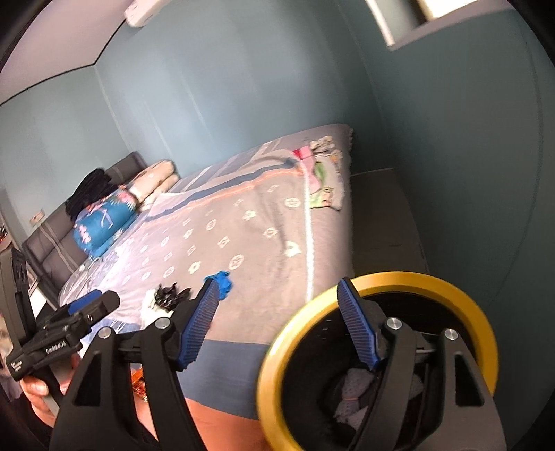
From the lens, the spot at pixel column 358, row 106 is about 131.8 centimetres away.
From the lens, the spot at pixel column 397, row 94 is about 67.7 centimetres away.
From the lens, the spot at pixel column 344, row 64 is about 114.3 centimetres away.
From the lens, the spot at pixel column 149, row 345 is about 6.2 centimetres away.
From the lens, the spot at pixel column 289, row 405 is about 18.9 centimetres away.
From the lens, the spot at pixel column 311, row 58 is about 118.1 centimetres away.
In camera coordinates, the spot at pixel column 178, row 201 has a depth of 114.0 centimetres.
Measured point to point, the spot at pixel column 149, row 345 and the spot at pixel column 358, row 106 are 168.3 centimetres apart.
